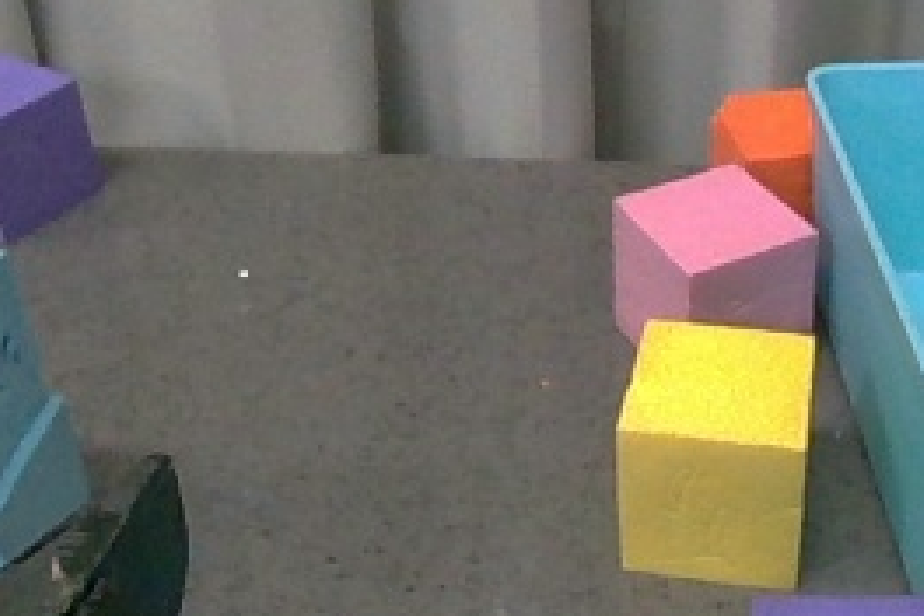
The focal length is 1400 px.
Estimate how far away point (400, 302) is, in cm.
59.8
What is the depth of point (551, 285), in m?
0.608
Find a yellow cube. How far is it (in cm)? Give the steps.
Pixel: (719, 407)
Edges: (700, 578), (723, 327)
Size in pixels = sqrt((723 - 700)^2 + (578 - 327)^2) = 252 px
Actual size ≈ 8.2 cm
Depth = focal length * actual size / size in pixels = 1400 * 8.2 / 252 = 45.6 cm
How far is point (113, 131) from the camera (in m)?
0.736
